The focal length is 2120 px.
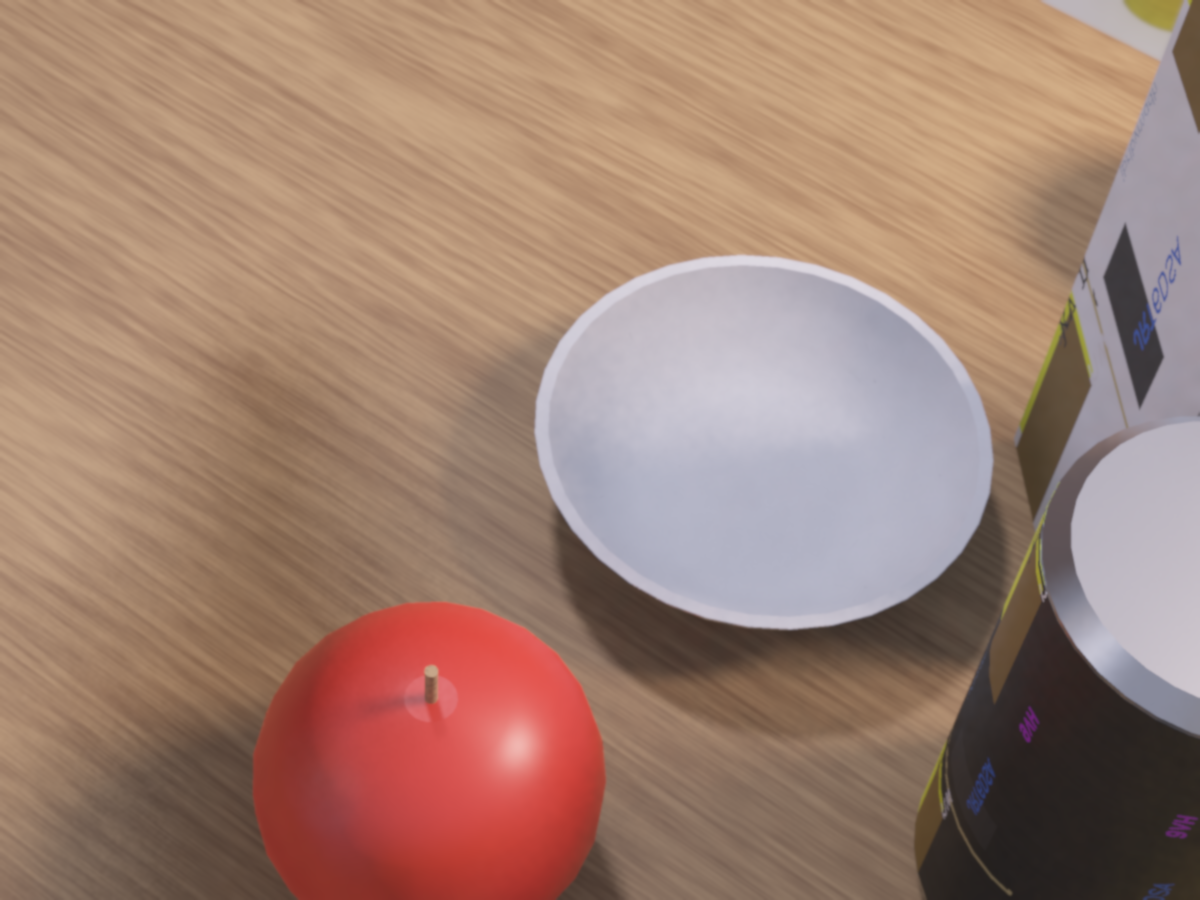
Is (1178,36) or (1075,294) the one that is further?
(1075,294)

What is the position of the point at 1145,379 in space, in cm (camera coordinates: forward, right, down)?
(42.7, 11.0, -1.4)

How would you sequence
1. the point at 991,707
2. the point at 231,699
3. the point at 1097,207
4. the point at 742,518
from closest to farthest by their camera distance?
the point at 991,707, the point at 231,699, the point at 742,518, the point at 1097,207

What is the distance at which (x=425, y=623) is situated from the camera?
408mm

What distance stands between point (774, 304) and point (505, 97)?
0.353 feet

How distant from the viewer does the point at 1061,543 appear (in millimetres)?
355

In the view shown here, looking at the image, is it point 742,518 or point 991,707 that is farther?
point 742,518

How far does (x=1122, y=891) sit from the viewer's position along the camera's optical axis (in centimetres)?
38.5

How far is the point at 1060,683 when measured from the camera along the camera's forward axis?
35.6 centimetres

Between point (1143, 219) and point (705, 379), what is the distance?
126 millimetres

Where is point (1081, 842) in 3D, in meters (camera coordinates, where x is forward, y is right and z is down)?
(0.378, 0.086, 0.070)

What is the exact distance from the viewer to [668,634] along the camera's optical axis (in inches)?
18.90

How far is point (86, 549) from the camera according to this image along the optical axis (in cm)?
48.2

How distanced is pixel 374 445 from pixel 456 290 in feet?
0.171

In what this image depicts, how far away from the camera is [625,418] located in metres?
0.506

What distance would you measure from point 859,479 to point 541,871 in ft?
0.483

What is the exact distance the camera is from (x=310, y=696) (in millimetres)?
400

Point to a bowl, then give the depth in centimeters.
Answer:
[763, 442], 50.8 centimeters
